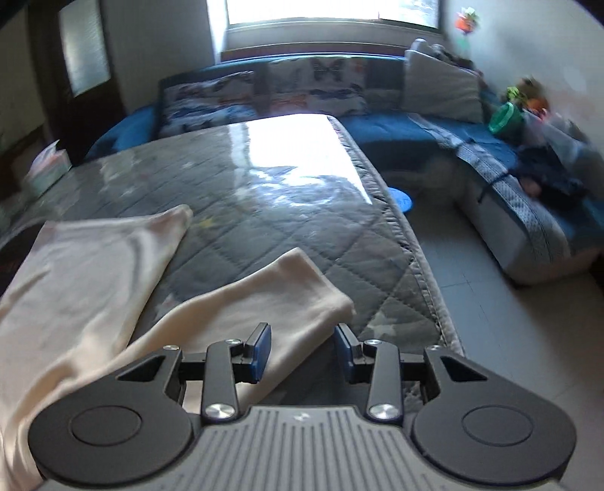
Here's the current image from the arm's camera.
Q1. Give the 3D distance separating point column 134, row 312 and point column 125, row 65.
A1. Somewhere around 218.9 centimeters.

Q2. Give the 3D distance separating point column 149, row 43 and point column 420, row 182.
A2. Somewhere around 201.8 centimeters.

Q3. Give the 3D distance separating point column 144, row 420 and point column 409, row 247.
A3. Somewhere around 23.3 centimeters.

Q4. Which has the lower depth value, point column 409, row 247 or point column 125, row 65?
A4. Going with point column 409, row 247.

Q5. At what distance from the camera does point column 144, row 420 appear?
A5. Estimated at 4.8 centimeters.

Q6. How far back from the lens is point column 420, row 182?
A6. 136.5 centimeters from the camera.

Q7. What depth does the camera see point column 134, row 312 at?
A7. 19.1 centimeters from the camera.

Q8. I'm trying to tell which is farther from the camera, point column 149, row 43 or point column 64, row 286.
A8. point column 149, row 43

